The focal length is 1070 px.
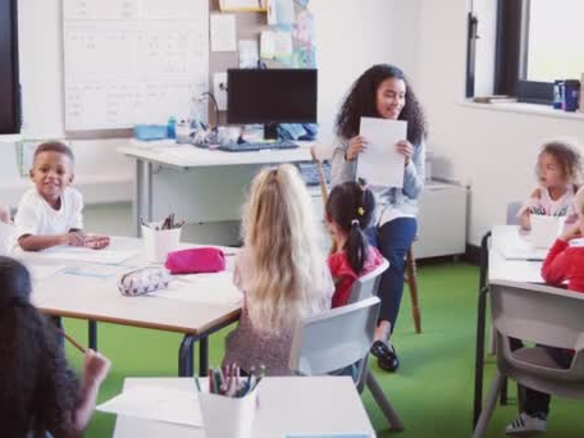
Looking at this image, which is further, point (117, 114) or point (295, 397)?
point (117, 114)

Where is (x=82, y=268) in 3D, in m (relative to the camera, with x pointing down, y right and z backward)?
(0.16, -0.68, -3.44)

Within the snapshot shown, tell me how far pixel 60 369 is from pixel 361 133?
2.44 m

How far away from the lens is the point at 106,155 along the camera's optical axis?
5.77 metres

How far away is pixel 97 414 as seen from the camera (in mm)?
3907

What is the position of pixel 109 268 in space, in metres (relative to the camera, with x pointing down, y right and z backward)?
(0.16, -0.59, -3.44)

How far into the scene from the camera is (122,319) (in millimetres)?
2878

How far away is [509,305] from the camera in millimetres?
3128

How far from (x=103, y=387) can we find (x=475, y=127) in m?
2.96

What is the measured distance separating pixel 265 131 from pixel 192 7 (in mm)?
793

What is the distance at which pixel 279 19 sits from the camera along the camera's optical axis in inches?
241

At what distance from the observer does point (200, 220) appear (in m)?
5.94

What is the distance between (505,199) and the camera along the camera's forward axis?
601cm

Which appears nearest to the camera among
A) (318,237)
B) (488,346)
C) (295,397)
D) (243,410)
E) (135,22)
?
(243,410)

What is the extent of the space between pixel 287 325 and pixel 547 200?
1539mm

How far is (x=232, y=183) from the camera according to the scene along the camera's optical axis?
599 centimetres

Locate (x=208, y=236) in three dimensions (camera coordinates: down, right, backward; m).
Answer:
(0.10, -0.49, -6.18)

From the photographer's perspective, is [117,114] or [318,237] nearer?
[318,237]

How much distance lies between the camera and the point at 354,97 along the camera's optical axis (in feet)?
14.7

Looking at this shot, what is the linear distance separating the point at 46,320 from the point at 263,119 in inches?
153

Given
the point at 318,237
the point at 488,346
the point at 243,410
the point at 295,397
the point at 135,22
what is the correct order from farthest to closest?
1. the point at 135,22
2. the point at 488,346
3. the point at 318,237
4. the point at 295,397
5. the point at 243,410

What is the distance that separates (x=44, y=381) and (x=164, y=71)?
391cm
